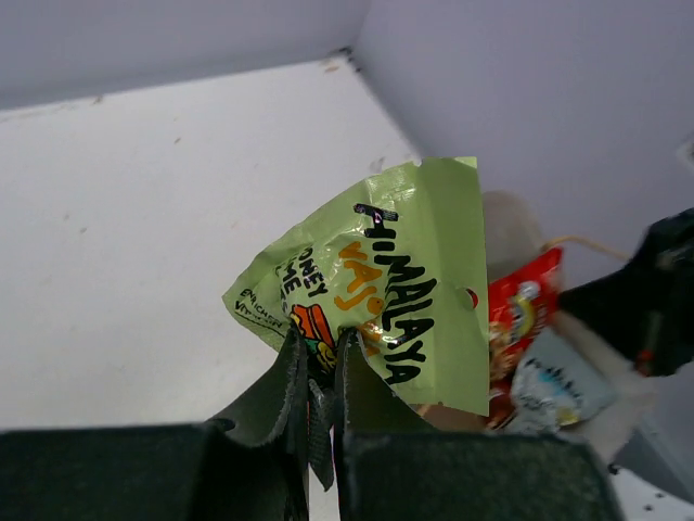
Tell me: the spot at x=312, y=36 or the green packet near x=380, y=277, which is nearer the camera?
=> The green packet near x=380, y=277 is the nearer one.
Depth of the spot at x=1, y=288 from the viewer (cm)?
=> Approximately 45.4 cm.
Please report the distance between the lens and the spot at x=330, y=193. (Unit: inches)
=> 25.9 in or so.
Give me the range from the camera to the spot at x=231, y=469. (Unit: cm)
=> It's about 3.8 cm away.
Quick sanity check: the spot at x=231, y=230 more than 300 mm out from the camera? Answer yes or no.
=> yes
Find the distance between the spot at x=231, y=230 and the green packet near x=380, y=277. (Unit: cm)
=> Estimated: 47.7 cm.
